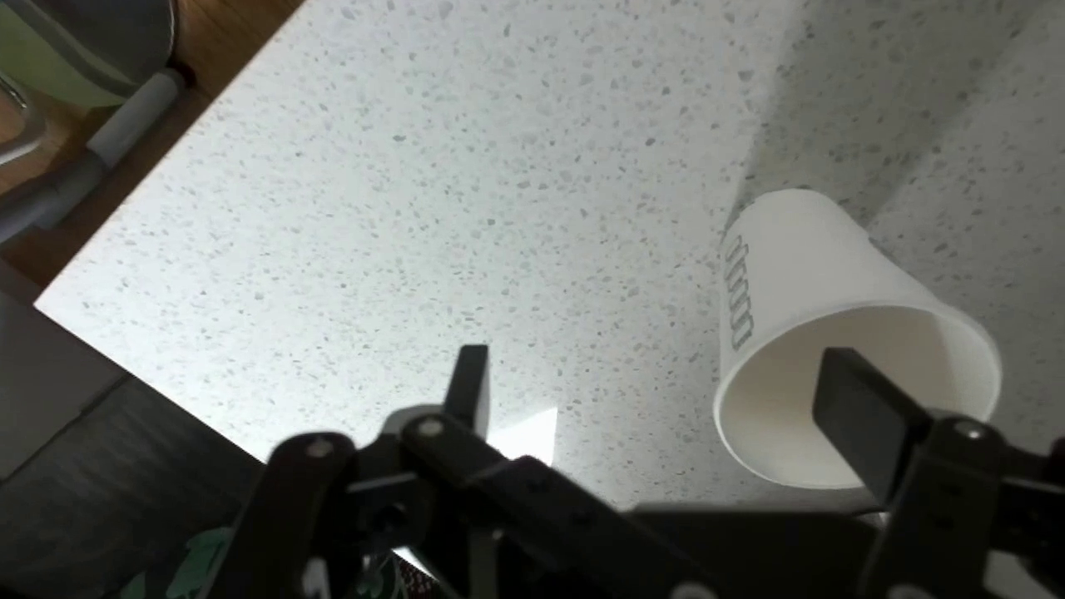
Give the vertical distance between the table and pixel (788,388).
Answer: 7.1 centimetres
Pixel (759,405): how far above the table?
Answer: 8.0 centimetres
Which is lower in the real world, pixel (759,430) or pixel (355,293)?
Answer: Pixel (355,293)
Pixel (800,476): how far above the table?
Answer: 9.4 centimetres
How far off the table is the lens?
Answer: 23.0 centimetres
